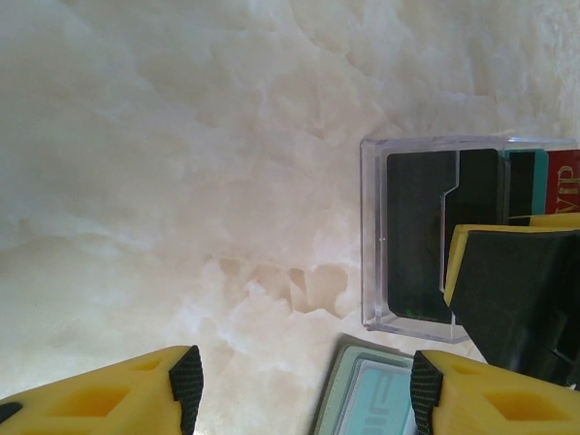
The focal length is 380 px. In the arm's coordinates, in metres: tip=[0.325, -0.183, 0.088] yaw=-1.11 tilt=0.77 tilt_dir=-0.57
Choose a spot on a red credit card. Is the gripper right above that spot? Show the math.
Red credit card: at (578, 173)
Spot straight below the gripper: (185, 300)
Gap right in the image ≈ 0.198 m
Gap up in the image ≈ 0.055 m
Image right, in the arm's axes = (cos(yaw), sin(yaw)) = (cos(-1.11), sin(-1.11)) = (0.445, -0.896)
Image up, in the arm's axes = (-sin(yaw), cos(yaw)) = (0.896, 0.445)
Move = gap right × image right + gap up × image up = 0.198 × (0.445, -0.896) + 0.055 × (0.896, 0.445) = (0.137, -0.153) m
New position = tip + move = (0.325, -0.183) + (0.137, -0.153) = (0.462, -0.336) m
Length of the move = √(0.137² + (-0.153)²) = 0.205 m
Lined up (within 0.02 m)? 0.205 ≥ 0.02, so no
